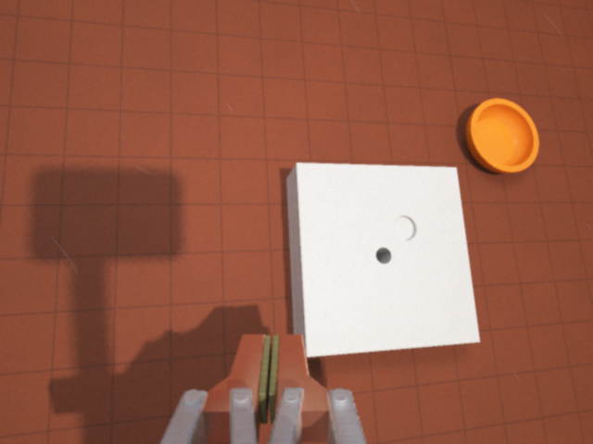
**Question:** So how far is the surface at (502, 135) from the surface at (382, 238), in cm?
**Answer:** 13.1 cm.

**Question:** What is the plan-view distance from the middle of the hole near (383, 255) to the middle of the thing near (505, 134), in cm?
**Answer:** 12.5 cm.

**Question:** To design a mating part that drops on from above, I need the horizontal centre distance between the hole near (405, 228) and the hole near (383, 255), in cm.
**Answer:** 2.0 cm.

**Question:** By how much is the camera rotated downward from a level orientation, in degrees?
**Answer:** 73 deg.

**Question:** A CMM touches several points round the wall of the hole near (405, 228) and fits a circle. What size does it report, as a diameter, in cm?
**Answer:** 1.4 cm.

